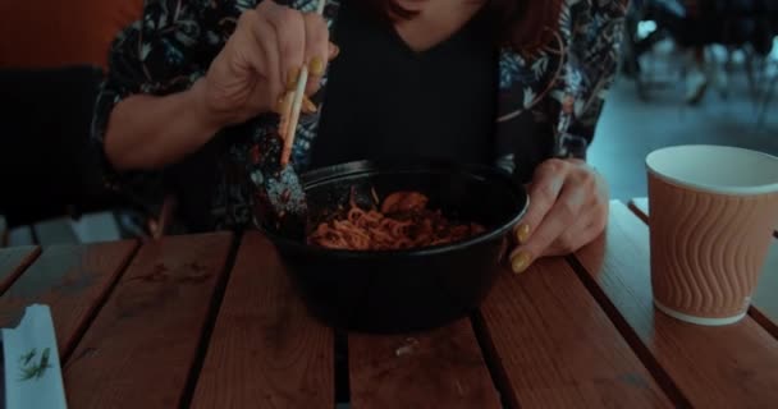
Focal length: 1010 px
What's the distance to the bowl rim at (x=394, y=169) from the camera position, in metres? 0.67 m
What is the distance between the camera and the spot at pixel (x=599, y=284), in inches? 25 in
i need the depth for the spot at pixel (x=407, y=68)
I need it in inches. 33 in
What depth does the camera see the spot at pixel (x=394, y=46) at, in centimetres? 83 cm
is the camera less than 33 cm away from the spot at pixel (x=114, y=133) No
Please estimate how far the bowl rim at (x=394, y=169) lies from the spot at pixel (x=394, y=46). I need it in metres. 0.19 m
